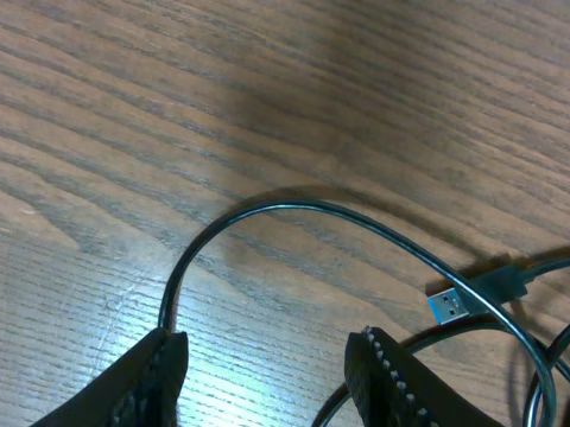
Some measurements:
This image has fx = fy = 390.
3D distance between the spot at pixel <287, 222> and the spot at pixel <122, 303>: 8 cm.
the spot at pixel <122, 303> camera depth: 16 cm.
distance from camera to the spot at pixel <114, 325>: 16 cm.
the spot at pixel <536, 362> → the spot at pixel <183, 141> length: 17 cm.
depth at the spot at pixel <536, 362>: 17 cm.
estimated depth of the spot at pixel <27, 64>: 15 cm.
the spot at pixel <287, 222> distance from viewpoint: 16 cm.
